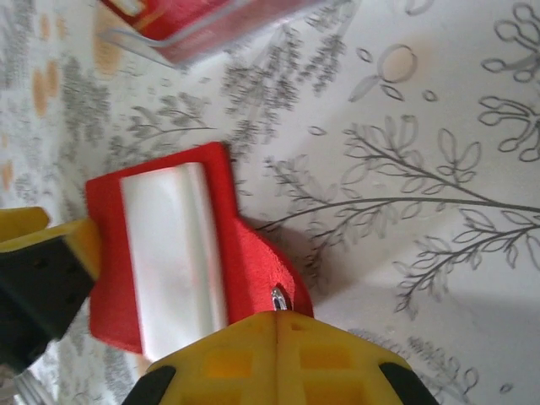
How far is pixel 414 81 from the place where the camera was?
0.257 feet

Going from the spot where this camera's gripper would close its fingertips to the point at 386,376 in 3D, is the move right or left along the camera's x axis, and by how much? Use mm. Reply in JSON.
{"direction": "right", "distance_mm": 19}

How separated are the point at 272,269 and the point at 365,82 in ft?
0.210

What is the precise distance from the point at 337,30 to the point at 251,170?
5.2cm

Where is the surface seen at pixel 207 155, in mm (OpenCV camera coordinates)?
(-26, -19, 131)

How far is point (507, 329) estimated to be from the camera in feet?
0.233

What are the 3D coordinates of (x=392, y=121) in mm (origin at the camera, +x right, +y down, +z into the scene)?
(30, -20, 83)

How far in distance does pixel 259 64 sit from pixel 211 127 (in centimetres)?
3.3

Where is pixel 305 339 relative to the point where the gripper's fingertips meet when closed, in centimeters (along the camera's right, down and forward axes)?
(0.6, -0.5, -2.1)

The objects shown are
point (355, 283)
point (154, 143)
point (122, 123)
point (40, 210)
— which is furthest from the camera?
point (40, 210)

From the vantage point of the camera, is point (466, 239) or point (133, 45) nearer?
point (466, 239)

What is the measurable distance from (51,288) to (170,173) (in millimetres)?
101

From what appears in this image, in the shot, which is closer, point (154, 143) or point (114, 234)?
point (154, 143)

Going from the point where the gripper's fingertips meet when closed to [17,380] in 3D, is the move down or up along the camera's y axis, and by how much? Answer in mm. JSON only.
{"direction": "down", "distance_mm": 267}

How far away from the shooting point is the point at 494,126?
0.069 metres

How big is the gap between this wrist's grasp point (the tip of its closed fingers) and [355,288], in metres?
0.025

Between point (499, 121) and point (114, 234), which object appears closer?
point (499, 121)

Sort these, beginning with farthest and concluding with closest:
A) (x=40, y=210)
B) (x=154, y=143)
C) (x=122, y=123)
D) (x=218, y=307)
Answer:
(x=40, y=210)
(x=122, y=123)
(x=154, y=143)
(x=218, y=307)

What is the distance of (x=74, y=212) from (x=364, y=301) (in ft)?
0.797

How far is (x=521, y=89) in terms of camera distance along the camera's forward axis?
6.5 centimetres

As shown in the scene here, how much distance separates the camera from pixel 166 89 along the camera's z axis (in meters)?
0.150

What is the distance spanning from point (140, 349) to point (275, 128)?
155 millimetres

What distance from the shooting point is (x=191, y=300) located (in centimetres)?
13.7

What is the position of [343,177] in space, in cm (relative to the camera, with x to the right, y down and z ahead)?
(2.0, -0.7, 9.4)

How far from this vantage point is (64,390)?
13.48 inches

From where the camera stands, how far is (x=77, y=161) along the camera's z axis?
239 mm

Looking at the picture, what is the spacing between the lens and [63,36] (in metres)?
0.229
